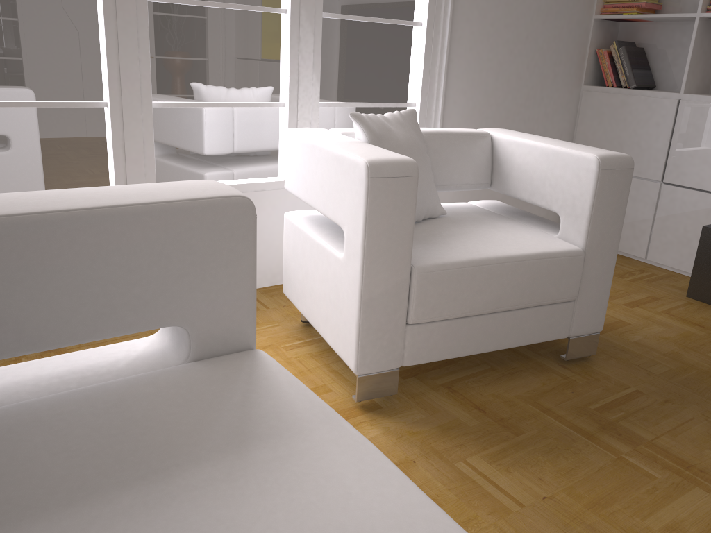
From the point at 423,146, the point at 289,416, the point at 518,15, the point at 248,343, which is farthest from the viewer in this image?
the point at 518,15

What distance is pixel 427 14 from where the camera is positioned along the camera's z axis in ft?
10.4

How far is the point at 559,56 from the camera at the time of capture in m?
3.82

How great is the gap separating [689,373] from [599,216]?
77 cm

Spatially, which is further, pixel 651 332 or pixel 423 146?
pixel 651 332

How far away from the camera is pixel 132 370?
4.07ft

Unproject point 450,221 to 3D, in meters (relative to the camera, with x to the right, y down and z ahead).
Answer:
(0.39, -0.13, 2.51)

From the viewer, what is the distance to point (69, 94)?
2381 millimetres

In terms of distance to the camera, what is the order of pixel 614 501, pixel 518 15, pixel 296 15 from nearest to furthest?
pixel 614 501 < pixel 296 15 < pixel 518 15

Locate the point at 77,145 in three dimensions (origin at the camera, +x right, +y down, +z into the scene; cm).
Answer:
(-111, -43, 245)

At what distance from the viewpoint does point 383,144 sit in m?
2.23

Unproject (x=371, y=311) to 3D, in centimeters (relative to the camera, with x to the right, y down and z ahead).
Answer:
(5, 19, 196)

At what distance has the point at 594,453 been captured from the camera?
190cm

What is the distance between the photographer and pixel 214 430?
102 cm

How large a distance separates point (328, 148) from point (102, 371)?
1.10 meters

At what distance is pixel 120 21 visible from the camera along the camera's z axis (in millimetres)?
2366

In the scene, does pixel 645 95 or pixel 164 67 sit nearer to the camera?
pixel 164 67

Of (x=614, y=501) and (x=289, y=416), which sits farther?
(x=614, y=501)

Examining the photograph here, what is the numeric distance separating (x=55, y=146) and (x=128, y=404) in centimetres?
167

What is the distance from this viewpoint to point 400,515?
86 cm

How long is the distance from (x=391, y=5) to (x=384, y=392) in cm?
199

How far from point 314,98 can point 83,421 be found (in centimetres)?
218

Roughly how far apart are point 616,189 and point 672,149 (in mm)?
1642
